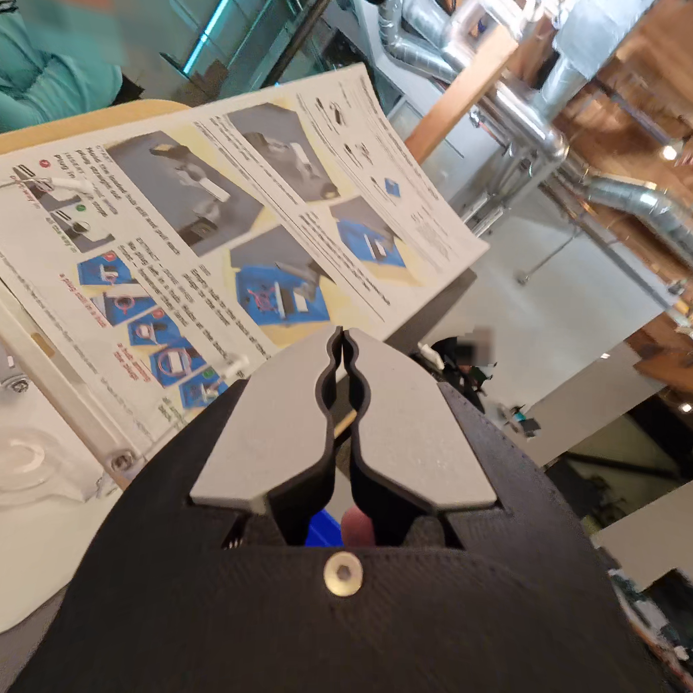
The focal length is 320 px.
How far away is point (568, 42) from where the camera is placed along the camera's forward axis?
1.819 metres

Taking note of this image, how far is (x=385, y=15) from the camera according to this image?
9.135ft

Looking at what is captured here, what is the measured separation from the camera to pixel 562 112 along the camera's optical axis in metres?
3.063

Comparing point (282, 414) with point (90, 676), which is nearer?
point (90, 676)

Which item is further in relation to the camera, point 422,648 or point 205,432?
point 205,432

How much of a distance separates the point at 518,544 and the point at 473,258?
392 mm

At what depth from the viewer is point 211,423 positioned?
81 mm

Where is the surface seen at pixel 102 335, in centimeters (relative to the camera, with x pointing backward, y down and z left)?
(-21.2, -0.7, 16.2)

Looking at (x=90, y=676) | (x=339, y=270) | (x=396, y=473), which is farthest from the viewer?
(x=339, y=270)

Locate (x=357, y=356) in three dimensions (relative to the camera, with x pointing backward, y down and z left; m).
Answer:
(-0.107, 0.004, -0.004)

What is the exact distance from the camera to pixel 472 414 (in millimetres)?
85

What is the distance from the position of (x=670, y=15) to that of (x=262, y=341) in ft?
11.173

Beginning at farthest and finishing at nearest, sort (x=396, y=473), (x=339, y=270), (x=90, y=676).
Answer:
(x=339, y=270) → (x=396, y=473) → (x=90, y=676)

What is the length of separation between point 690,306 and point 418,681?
487.3 centimetres

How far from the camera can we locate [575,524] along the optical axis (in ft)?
0.201

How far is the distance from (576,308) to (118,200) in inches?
194.26

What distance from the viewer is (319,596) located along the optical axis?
0.155ft

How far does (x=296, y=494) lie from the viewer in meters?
0.068

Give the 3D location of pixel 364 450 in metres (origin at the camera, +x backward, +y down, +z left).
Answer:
(-0.075, 0.024, -0.004)

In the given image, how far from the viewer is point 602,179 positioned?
2.773 m

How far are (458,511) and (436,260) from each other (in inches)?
13.41

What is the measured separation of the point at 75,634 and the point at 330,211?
331 millimetres
